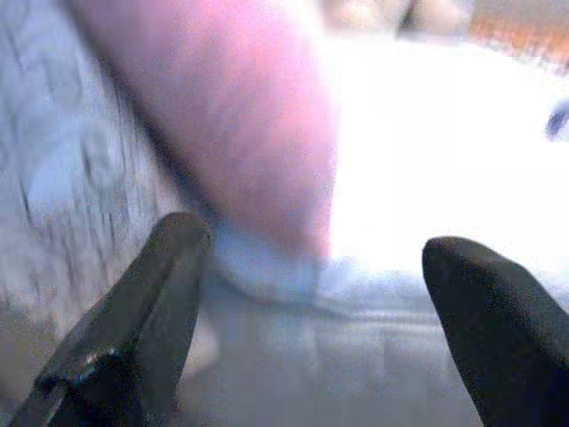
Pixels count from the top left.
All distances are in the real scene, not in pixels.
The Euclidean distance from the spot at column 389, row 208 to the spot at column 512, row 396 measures 32.6 cm.
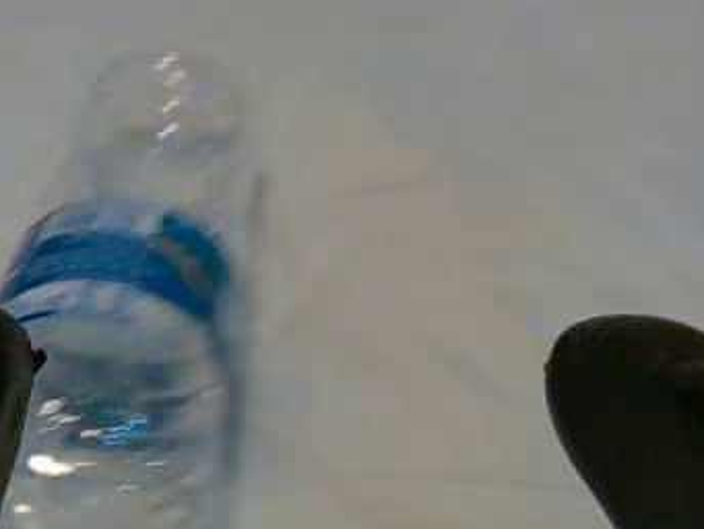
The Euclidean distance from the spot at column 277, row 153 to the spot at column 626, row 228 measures 12.3 cm.
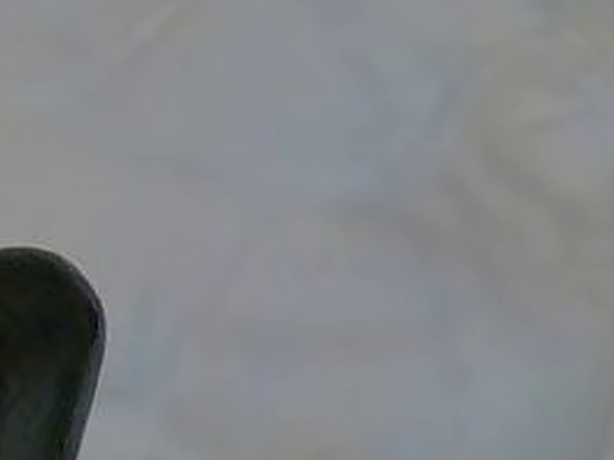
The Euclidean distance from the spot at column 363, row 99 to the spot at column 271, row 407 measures 13.9 cm.
